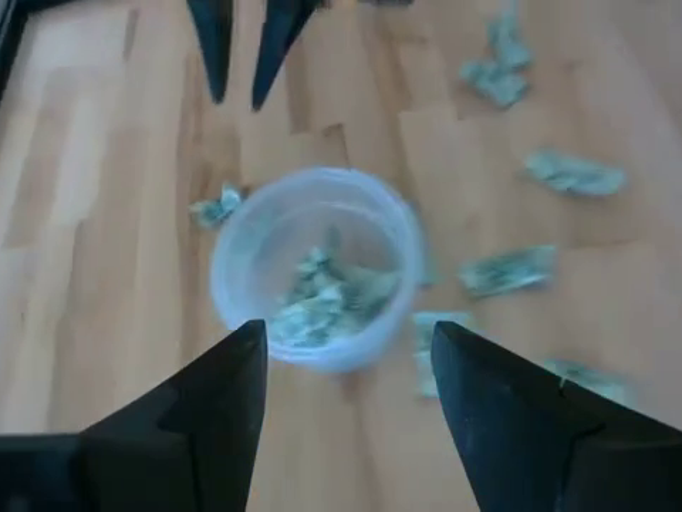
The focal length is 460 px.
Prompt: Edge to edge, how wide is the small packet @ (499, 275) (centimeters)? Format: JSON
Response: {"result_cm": 2.3}

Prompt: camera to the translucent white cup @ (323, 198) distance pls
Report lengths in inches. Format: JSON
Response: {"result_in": 10.3}

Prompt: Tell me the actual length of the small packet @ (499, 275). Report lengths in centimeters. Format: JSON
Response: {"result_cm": 5.7}

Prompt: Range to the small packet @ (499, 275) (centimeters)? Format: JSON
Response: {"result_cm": 28.5}

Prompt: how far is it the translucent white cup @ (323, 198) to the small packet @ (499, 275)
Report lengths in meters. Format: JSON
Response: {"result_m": 0.121}

